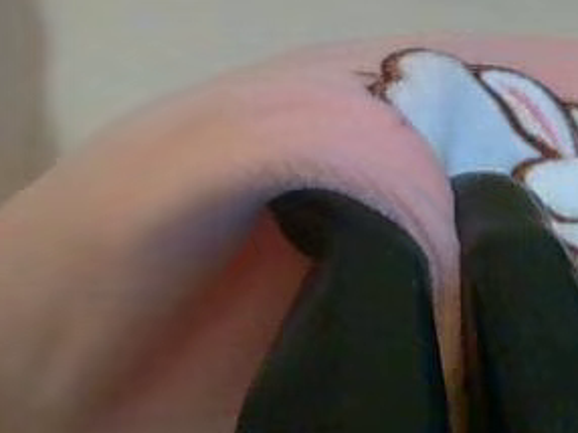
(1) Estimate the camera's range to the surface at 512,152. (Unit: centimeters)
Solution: 12.4 cm
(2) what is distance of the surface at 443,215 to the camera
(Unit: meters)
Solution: 0.077 m
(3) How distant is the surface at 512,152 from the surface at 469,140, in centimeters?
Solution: 1.4 cm
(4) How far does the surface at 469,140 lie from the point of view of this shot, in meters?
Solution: 0.113 m
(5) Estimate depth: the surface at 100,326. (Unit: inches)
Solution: 4.0 in
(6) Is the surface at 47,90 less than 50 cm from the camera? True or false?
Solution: false
